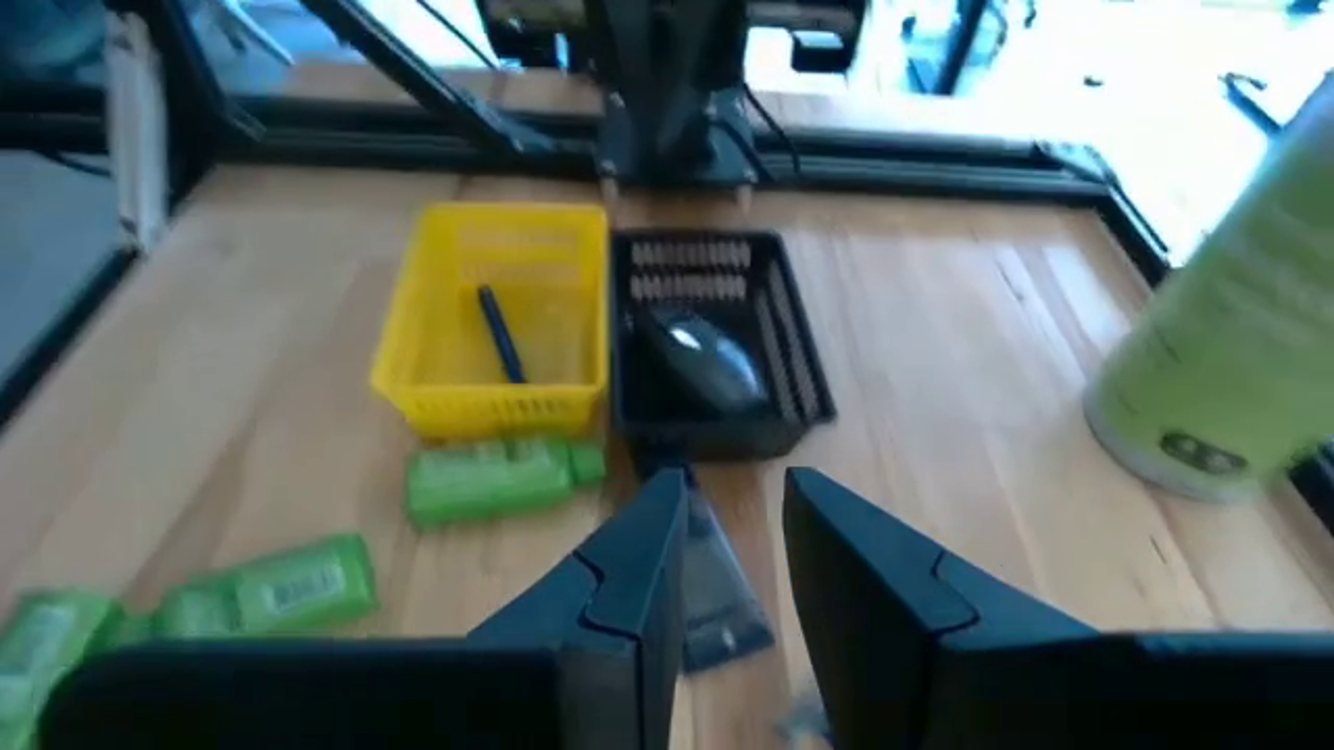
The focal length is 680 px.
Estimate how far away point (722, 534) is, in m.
0.326
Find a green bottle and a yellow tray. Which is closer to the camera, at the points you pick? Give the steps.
Green bottle: pixel (480, 480), depth ≈ 32.9 cm
Yellow tray: pixel (526, 248), depth ≈ 43.8 cm
Comparison: 32.9 < 43.8
Closer to the camera: green bottle
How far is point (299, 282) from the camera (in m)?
0.442
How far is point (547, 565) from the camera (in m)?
0.328
